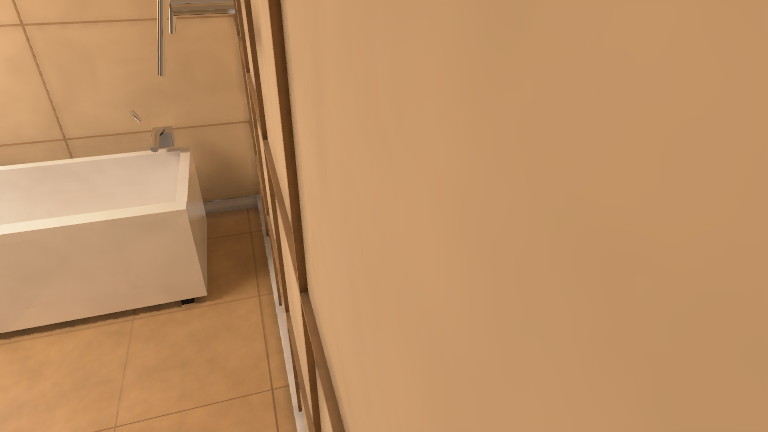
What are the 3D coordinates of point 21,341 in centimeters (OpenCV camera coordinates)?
(-166.9, 57.8, 222.0)

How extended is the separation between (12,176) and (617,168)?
3.106m

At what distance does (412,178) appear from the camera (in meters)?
0.193

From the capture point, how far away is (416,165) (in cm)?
18.7

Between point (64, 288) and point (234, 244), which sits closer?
point (64, 288)

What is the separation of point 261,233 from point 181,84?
96.4 cm

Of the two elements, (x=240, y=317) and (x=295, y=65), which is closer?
(x=295, y=65)

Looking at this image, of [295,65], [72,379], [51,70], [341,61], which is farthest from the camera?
[51,70]

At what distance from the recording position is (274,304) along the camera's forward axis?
8.027 ft

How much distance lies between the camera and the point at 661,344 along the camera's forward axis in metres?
0.082

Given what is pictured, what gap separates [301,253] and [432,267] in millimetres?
539

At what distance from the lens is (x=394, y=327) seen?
0.849 ft

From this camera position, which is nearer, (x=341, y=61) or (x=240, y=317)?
(x=341, y=61)

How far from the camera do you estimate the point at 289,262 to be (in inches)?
45.15

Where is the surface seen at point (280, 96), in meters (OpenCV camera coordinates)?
(-0.124, -0.143, 0.576)

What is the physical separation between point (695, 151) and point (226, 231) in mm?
3090

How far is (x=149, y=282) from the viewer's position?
2287 mm

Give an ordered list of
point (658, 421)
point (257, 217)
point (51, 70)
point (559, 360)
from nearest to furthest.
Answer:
1. point (658, 421)
2. point (559, 360)
3. point (51, 70)
4. point (257, 217)

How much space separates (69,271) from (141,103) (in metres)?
1.032

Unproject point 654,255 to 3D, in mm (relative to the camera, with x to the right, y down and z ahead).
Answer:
(45, 7, 80)

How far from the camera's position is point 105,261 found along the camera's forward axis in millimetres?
2164

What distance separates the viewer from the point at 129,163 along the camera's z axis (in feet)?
8.629

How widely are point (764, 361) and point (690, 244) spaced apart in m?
0.018
